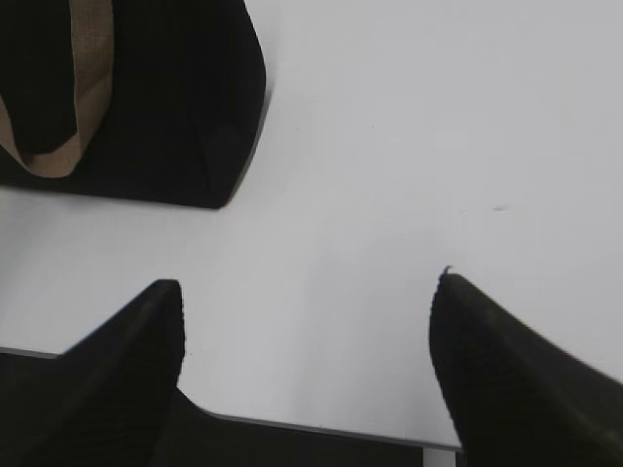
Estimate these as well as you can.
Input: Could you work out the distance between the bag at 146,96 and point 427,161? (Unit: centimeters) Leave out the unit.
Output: 23.5
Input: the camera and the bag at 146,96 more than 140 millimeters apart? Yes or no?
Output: Yes.
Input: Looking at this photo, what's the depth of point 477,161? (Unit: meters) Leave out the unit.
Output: 0.417
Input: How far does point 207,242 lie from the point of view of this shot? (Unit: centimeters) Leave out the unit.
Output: 38.7
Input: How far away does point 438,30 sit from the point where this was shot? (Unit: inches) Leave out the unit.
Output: 20.1
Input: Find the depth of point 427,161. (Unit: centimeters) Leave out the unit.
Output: 42.0
